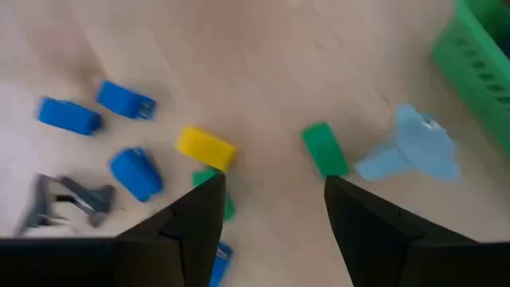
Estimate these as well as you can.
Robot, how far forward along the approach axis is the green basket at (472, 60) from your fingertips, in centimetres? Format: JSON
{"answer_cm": 3.9}
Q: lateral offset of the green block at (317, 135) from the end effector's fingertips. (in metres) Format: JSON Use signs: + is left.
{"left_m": -0.028}
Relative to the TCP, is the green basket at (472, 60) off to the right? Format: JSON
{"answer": true}
